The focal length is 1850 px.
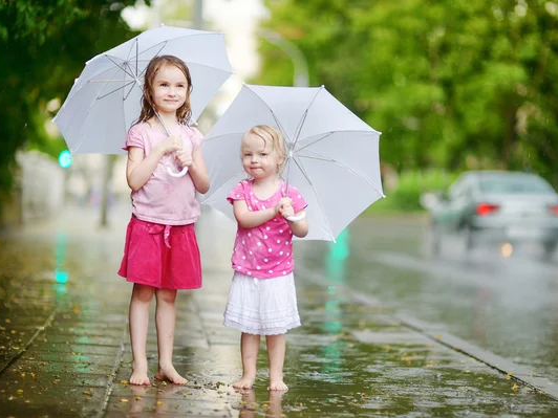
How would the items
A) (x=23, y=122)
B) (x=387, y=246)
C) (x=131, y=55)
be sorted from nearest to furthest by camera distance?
(x=131, y=55) → (x=23, y=122) → (x=387, y=246)

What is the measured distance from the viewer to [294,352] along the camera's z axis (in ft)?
42.0

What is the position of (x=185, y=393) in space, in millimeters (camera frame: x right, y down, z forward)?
(-479, 942, 9462)

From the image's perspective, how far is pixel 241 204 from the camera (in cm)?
967

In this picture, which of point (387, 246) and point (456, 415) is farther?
point (387, 246)

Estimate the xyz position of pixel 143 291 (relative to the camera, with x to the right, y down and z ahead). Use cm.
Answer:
(-73, 45, 1001)

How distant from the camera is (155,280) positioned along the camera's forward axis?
9802 mm

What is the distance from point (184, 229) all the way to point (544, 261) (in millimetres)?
24174

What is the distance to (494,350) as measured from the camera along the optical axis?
14.0 meters

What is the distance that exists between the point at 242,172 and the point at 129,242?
0.83 metres

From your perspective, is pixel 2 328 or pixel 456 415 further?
pixel 2 328

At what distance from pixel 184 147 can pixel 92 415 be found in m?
2.02

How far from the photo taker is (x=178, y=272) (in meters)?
9.90

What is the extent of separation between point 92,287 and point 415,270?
10276 mm

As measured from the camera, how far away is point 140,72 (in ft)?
34.2

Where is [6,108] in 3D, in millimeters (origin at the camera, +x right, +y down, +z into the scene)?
(-3475, -1285, 23681)

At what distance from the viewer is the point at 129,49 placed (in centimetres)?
1037

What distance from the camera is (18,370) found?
9945mm

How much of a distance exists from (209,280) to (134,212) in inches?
513

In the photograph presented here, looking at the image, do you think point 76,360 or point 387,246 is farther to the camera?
point 387,246

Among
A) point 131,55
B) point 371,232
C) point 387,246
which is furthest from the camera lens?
point 371,232

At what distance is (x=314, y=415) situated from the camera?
882cm

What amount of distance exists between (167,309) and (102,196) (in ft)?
129
